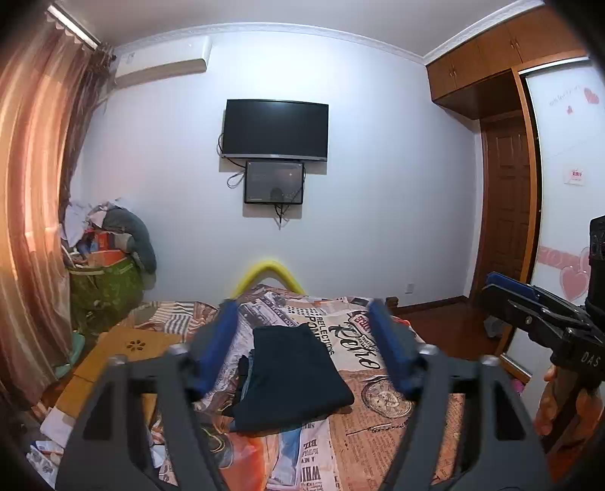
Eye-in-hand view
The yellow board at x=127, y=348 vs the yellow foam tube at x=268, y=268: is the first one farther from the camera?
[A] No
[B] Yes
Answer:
A
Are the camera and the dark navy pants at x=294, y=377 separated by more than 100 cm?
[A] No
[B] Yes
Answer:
A
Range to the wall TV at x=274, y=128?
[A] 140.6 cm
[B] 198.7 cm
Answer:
A
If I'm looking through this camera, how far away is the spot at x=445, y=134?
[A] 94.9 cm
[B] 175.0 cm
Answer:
B
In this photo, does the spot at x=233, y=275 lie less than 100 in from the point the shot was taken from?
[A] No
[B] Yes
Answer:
B
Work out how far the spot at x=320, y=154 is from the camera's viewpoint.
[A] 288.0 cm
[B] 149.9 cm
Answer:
B
